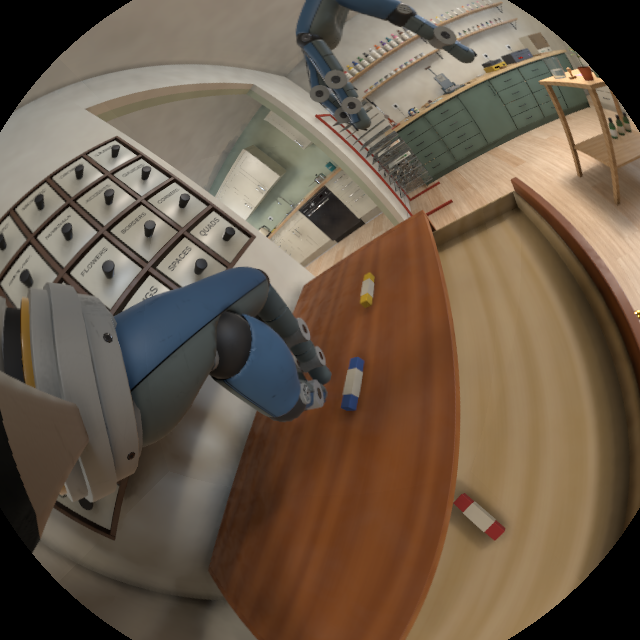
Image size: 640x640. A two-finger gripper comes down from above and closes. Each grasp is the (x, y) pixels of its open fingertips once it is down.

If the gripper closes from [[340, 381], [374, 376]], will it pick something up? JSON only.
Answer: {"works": true}

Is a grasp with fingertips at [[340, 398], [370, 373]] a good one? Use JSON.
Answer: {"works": true}

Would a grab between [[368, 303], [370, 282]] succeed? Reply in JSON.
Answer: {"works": false, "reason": "too_narrow"}

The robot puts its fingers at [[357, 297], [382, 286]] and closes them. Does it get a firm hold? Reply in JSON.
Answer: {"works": true}

